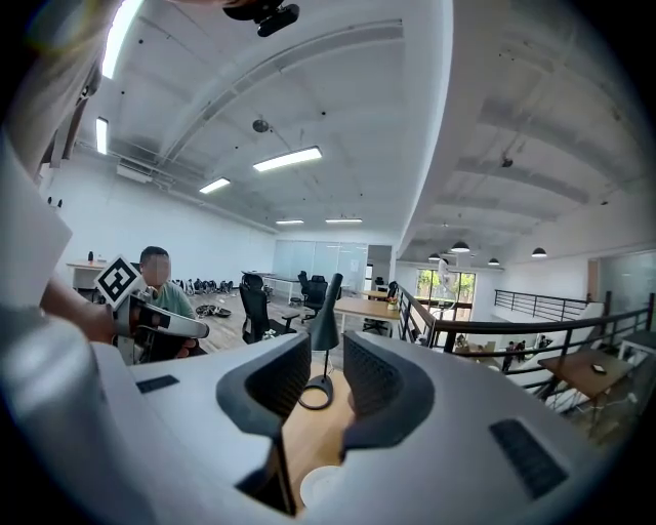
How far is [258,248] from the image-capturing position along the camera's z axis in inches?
246.26

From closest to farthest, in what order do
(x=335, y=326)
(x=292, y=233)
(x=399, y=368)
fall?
(x=399, y=368)
(x=335, y=326)
(x=292, y=233)

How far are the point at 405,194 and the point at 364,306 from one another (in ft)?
11.03

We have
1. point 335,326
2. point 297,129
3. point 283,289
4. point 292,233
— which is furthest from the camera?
point 292,233

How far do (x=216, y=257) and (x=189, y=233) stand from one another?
1244 millimetres

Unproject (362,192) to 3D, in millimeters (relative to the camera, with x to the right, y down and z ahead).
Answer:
(996, -1923, 4270)

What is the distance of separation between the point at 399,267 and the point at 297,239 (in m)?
4.14

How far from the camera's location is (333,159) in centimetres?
300.4

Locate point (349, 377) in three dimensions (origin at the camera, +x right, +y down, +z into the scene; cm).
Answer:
(1.5, 8.7, 9.5)

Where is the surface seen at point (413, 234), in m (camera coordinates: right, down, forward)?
(1.712, -0.471, 2.851)

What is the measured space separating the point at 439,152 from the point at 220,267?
6.12m

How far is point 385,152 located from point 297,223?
14.311 feet

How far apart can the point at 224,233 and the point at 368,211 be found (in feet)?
17.39

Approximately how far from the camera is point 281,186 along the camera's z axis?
14.325 feet

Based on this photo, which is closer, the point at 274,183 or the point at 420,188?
the point at 420,188

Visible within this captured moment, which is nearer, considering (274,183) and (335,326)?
(335,326)

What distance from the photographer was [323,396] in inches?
20.30

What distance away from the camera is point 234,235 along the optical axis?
17.336ft

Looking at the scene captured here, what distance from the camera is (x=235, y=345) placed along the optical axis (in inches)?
76.44

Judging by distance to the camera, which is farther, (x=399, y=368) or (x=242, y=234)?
(x=242, y=234)

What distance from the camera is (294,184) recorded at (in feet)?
13.83

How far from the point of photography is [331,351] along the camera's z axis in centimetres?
217.7

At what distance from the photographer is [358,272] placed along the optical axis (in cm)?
547.2
